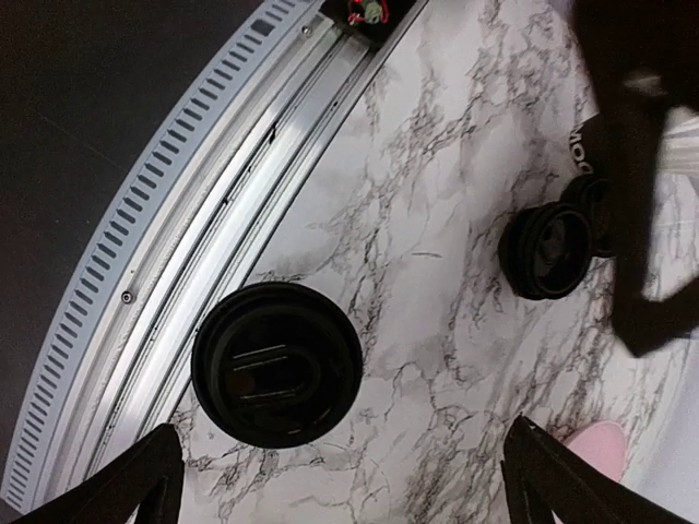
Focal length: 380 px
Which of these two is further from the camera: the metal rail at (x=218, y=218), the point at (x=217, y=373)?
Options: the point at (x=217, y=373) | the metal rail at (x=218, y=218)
the metal rail at (x=218, y=218)
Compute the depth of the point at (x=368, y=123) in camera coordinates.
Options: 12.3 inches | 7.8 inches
12.3 inches
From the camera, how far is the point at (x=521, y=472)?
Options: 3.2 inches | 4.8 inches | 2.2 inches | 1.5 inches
3.2 inches
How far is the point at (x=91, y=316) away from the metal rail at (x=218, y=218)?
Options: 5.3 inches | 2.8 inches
5.3 inches
